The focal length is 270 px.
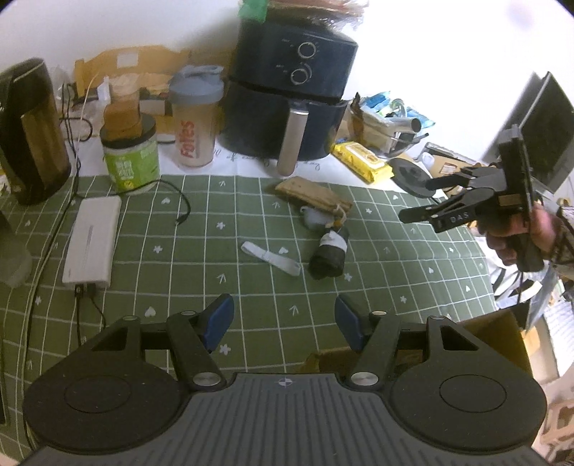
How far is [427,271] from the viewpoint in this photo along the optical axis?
45.8 centimetres

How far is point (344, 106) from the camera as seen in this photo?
0.48 meters

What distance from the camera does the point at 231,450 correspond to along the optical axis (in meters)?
0.04

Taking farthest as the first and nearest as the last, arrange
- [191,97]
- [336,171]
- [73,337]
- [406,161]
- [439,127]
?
1. [439,127]
2. [406,161]
3. [336,171]
4. [191,97]
5. [73,337]

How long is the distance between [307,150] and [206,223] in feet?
0.88

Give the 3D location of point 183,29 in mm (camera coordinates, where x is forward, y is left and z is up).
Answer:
(559, 296, 615)

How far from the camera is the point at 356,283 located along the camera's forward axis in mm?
407

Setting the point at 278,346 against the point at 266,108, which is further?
the point at 266,108

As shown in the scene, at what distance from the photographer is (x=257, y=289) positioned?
0.36m

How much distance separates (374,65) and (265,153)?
546 millimetres

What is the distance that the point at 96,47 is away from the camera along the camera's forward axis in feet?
1.68

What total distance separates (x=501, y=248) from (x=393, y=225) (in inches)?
10.74

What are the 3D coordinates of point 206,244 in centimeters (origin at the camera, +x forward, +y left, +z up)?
(38.9, 11.7, -0.9)

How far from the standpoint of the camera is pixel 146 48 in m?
0.57

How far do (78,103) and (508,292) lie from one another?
4.883 ft

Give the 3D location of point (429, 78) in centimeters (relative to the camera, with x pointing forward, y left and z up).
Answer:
(73.2, -52.5, 58.2)

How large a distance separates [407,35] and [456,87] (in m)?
0.31

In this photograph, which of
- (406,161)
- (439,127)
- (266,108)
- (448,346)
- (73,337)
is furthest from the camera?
(439,127)

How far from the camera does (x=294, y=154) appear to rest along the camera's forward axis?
46.2cm

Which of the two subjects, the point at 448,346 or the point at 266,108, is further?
the point at 266,108

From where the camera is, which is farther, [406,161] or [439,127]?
[439,127]

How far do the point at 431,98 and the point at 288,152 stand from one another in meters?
0.75

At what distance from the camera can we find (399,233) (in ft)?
1.65
